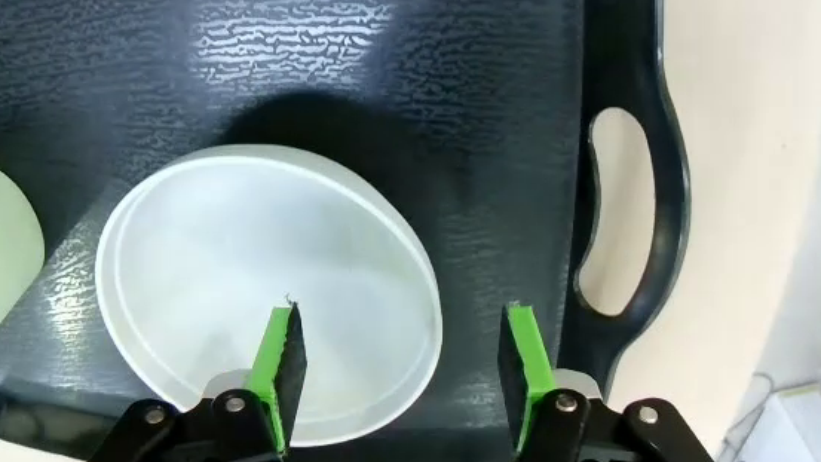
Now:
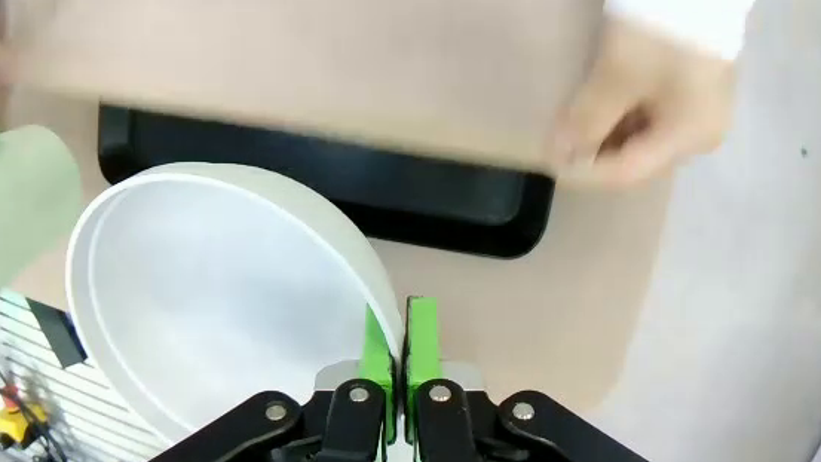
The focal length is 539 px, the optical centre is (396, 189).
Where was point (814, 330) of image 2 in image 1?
out of view
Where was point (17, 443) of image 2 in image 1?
out of view
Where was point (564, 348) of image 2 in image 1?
out of view
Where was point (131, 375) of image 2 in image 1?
moved
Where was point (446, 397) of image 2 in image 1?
on the gripper
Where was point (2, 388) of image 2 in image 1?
out of view
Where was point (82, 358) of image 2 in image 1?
out of view
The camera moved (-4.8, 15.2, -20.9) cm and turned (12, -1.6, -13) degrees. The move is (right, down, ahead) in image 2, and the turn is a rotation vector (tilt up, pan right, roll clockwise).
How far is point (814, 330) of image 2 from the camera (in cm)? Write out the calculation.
Match in image 1: out of view, so can't triangulate
Estimated depth ≈ 128.4 cm
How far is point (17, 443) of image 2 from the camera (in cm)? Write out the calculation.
Match in image 1: out of view, so can't triangulate
Estimated depth ≈ 67.4 cm
